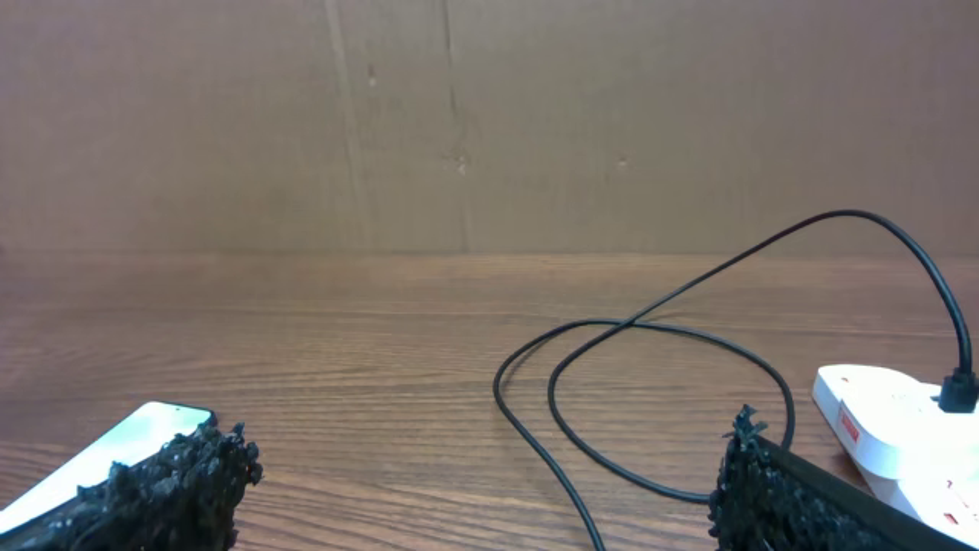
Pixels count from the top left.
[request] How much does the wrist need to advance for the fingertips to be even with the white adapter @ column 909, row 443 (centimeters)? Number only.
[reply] 12.7
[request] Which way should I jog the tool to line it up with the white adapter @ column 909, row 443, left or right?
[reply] right
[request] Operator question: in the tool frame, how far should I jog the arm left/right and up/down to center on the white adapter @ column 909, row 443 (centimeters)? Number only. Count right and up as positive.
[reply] 22.1, -11.7
